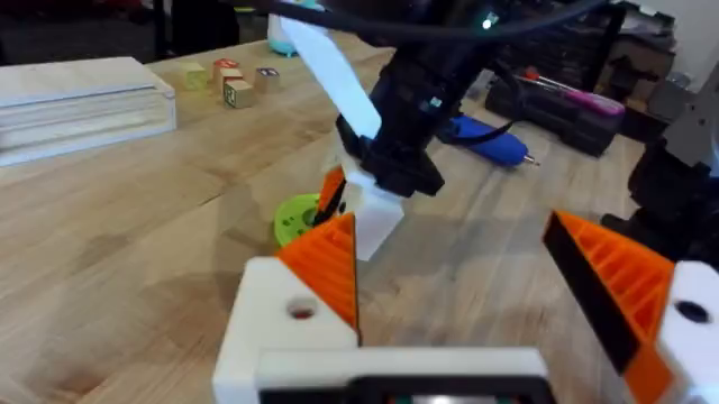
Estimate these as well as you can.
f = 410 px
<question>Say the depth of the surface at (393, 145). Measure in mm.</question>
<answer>275</answer>
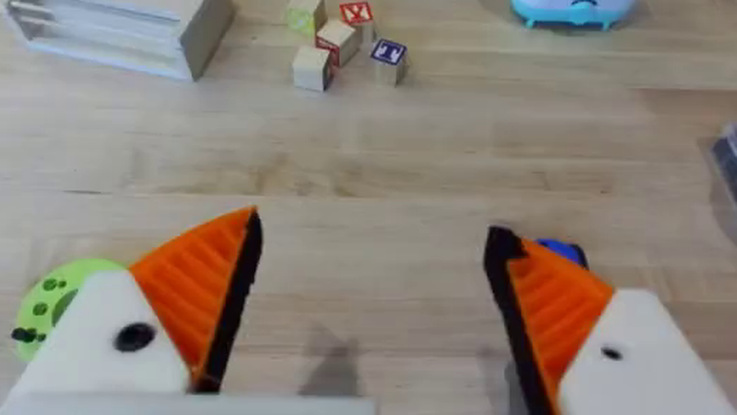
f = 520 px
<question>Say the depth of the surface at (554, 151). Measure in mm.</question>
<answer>490</answer>
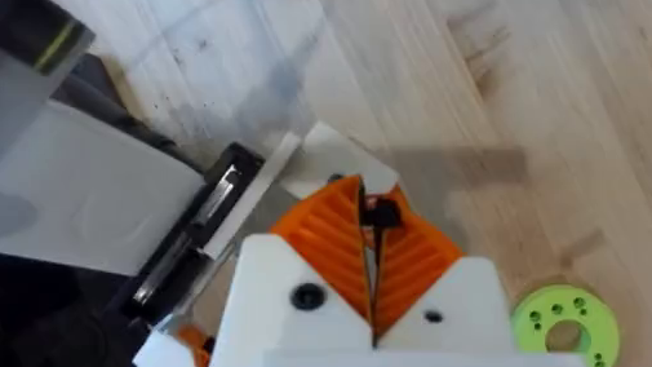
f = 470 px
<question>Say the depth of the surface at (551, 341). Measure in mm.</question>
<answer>400</answer>
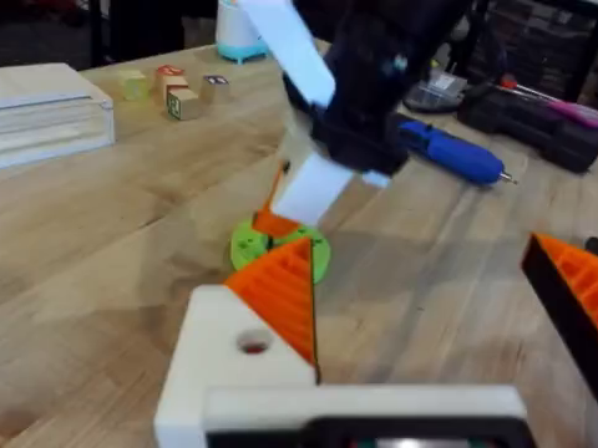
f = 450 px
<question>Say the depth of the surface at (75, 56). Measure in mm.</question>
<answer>2961</answer>
